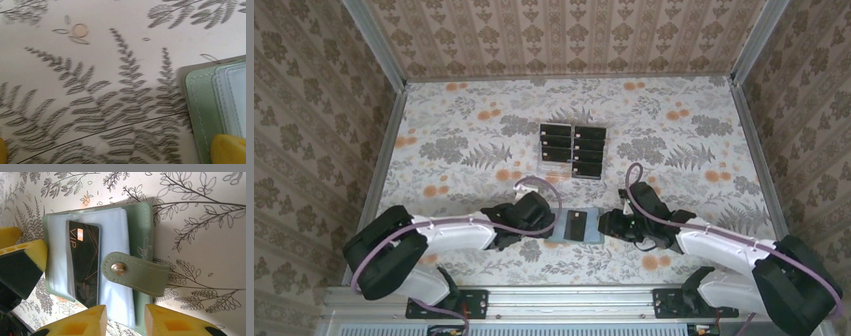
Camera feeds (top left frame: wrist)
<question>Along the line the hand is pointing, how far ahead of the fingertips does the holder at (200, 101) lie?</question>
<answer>1.5 cm.</answer>
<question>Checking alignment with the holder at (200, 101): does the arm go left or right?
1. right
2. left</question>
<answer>1. right</answer>
